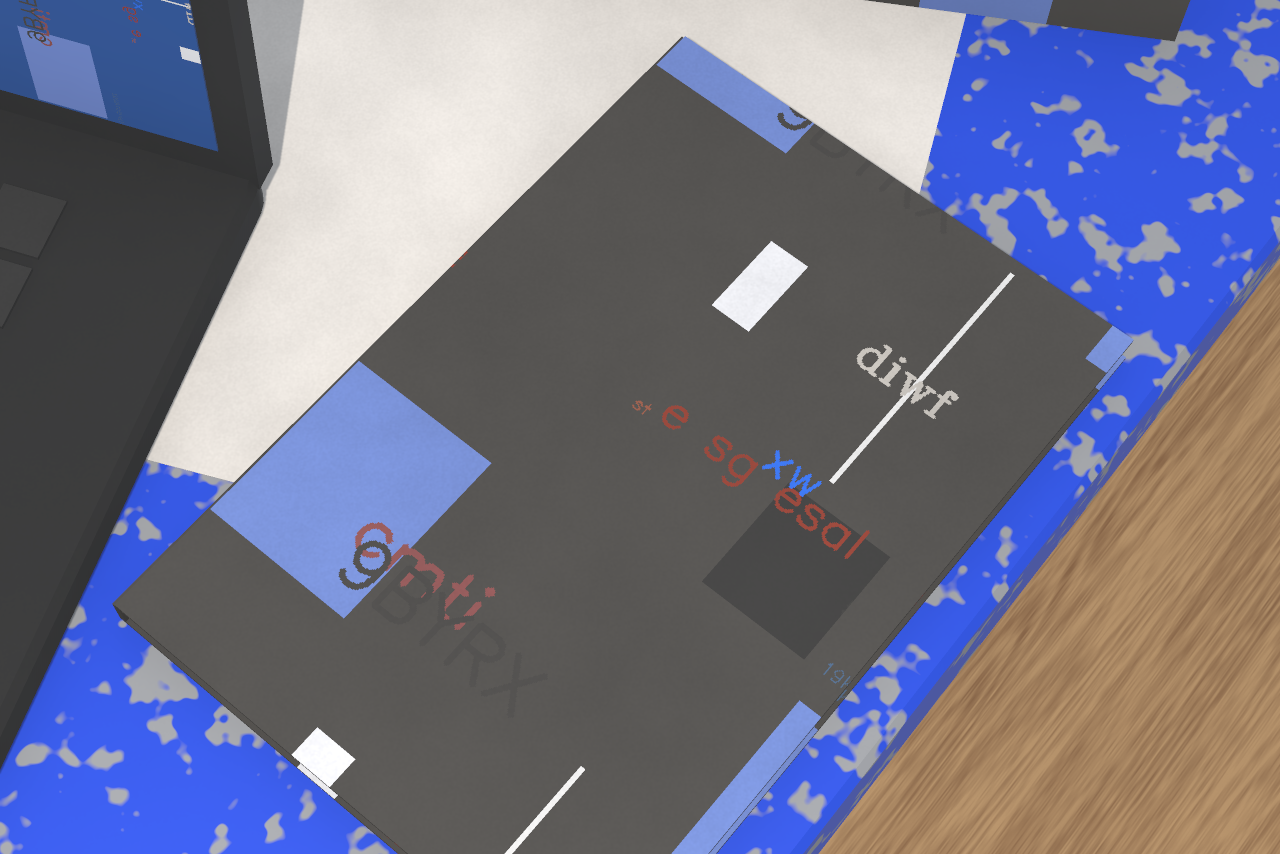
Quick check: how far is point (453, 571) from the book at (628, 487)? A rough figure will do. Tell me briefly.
That's roughly 43 millimetres.
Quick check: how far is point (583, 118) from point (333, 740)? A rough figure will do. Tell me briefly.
That's roughly 169 millimetres.
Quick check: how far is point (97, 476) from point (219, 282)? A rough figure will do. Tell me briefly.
That's roughly 56 millimetres.
